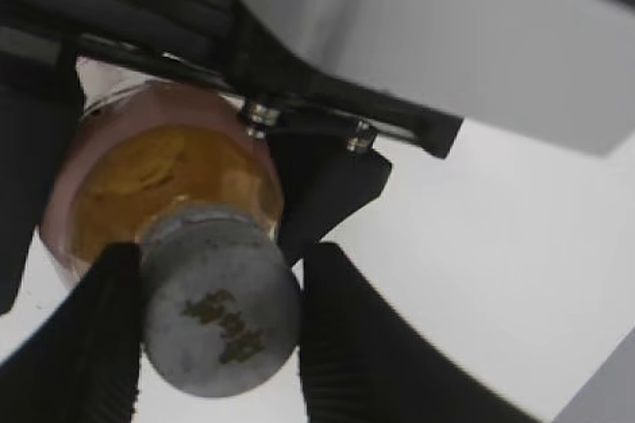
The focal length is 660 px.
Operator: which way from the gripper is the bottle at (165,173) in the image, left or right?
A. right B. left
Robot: B
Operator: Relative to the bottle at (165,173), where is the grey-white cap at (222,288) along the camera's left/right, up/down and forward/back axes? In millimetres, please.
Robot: right by 13 mm; down by 18 mm; back by 37 mm
